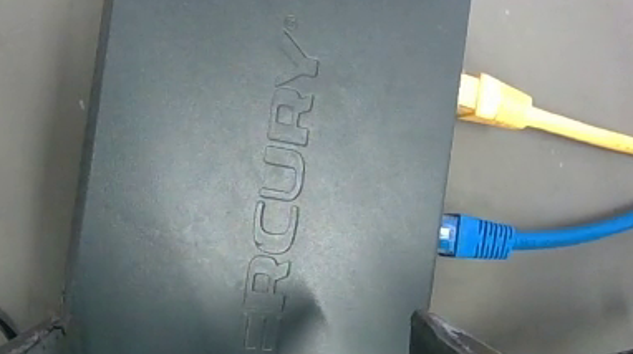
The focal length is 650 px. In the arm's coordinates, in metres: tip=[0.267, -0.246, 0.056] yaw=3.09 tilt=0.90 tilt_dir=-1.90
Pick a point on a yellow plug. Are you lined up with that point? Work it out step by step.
Yellow plug: at (488, 101)
Spot straight below the gripper: (222, 322)
Gap right in the picture ≈ 0.087 m
Gap up in the picture ≈ 0.063 m
Picture right, in the arm's axes = (cos(yaw), sin(yaw)) = (cos(3.09), sin(3.09)) = (-0.999, 0.052)
Picture up, in the arm's axes = (-sin(yaw), cos(yaw)) = (-0.052, -0.999)
Move = gap right * picture right + gap up * picture up = 0.087 * (-0.999, 0.052) + 0.063 * (-0.052, -0.999) = (-0.090, -0.058) m
New position = tip + move = (0.267, -0.246) + (-0.090, -0.058) = (0.177, -0.304) m
Distance to move = sqrt((-0.090)^2 + (-0.058)^2) = 0.107 m
Lined up (within 0.02 m)? 0.107 >= 0.02, so no
